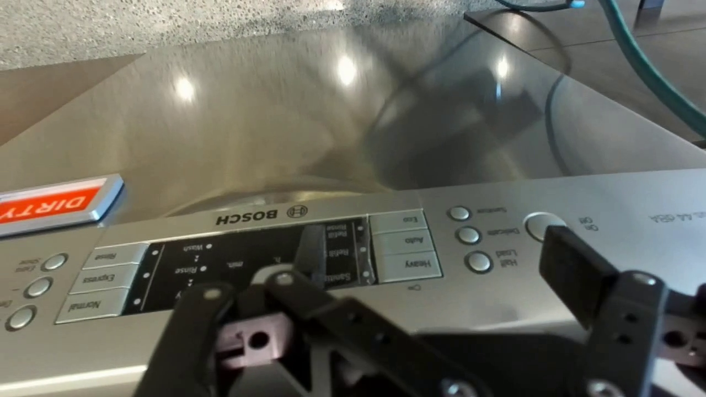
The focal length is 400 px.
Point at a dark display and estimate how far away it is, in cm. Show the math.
Location: (170, 265)
Endpoints: (135, 279), (370, 250)
Apparent size = √((370 − 135)² + (279 − 250)²) = 237 px
Actual size ≈ 11.8 cm
Depth = focal length × actual size / apparent size = 400 × 11.8 / 237 = 19.9 cm
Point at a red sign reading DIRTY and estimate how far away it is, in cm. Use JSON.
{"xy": [42, 205], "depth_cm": 27.8}
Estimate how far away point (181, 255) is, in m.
0.210
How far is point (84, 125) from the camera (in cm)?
44.4
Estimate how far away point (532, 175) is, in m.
0.276
